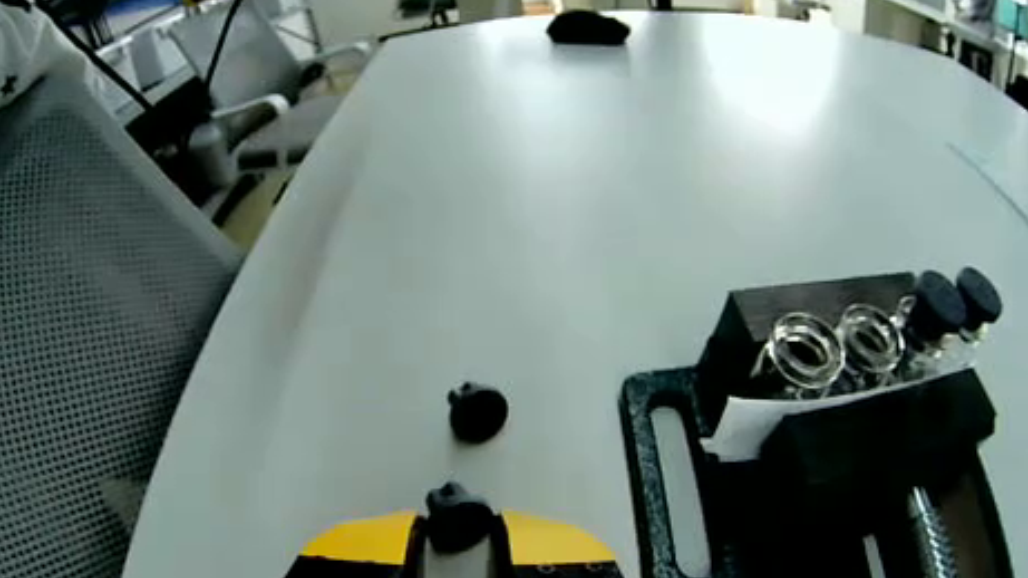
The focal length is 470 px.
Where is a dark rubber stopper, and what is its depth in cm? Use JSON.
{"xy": [476, 407], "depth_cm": 14.0}
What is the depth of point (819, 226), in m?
0.184
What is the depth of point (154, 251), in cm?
21.3
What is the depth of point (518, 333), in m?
0.173
